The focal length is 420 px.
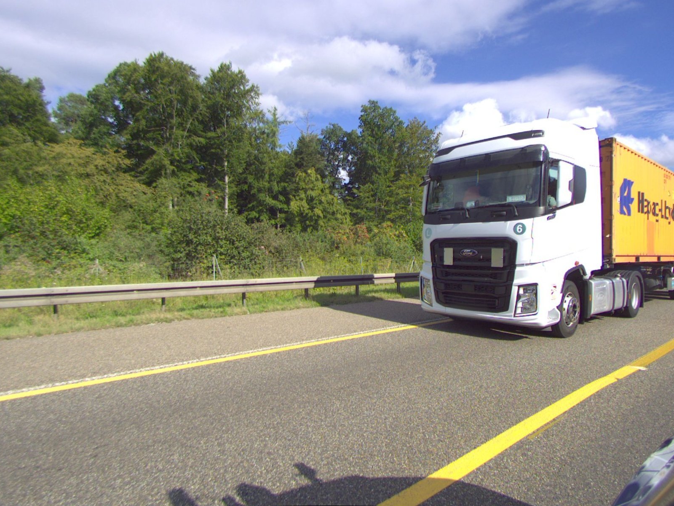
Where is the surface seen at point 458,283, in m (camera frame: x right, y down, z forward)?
(2.22, 0.53, 7.71)

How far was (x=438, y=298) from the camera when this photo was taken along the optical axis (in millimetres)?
8122

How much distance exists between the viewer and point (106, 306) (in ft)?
32.2

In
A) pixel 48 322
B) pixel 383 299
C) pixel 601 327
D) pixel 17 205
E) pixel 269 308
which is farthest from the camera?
pixel 17 205

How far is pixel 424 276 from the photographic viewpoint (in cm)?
858

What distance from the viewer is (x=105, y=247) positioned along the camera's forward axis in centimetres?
1697

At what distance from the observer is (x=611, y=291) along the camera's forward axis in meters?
8.53

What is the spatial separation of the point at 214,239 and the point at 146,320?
976 centimetres

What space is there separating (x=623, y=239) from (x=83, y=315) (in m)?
12.1

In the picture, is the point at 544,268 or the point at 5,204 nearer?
the point at 544,268

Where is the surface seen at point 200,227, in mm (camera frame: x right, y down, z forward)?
(-5902, -1067, 17876)

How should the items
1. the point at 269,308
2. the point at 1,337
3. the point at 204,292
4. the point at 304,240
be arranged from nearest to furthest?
the point at 1,337
the point at 204,292
the point at 269,308
the point at 304,240

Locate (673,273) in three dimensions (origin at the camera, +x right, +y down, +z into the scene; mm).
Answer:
(10230, 578, 12959)

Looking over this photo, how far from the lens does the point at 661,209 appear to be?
11345 millimetres

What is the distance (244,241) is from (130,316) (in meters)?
9.73

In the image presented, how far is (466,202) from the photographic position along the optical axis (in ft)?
30.2

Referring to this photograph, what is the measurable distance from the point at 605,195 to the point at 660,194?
11.8 feet

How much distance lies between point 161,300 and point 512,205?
856 cm

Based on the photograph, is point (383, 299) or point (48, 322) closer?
point (48, 322)

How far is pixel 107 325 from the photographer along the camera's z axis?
25.3 ft

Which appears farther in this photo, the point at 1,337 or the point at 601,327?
the point at 601,327

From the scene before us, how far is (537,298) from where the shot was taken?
272 inches

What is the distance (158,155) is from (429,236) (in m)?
45.1
